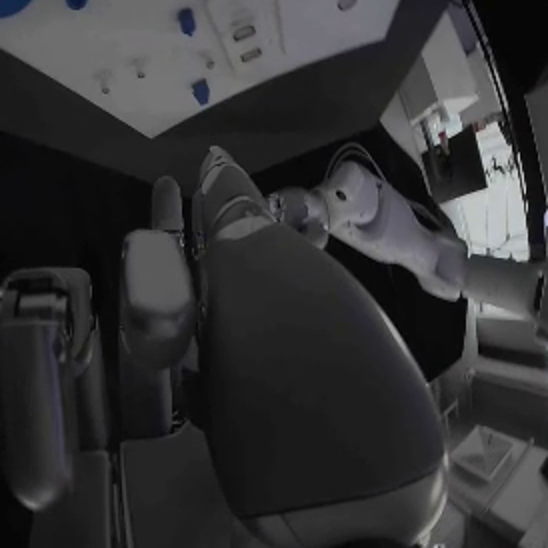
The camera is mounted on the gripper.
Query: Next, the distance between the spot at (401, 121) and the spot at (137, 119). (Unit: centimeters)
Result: 161
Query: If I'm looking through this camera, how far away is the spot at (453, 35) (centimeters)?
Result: 118
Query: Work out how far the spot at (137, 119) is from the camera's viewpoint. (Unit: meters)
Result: 0.30
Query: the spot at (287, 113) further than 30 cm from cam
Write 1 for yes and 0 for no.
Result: 1
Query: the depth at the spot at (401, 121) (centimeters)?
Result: 145
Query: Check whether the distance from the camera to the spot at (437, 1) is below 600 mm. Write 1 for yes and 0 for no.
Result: 1
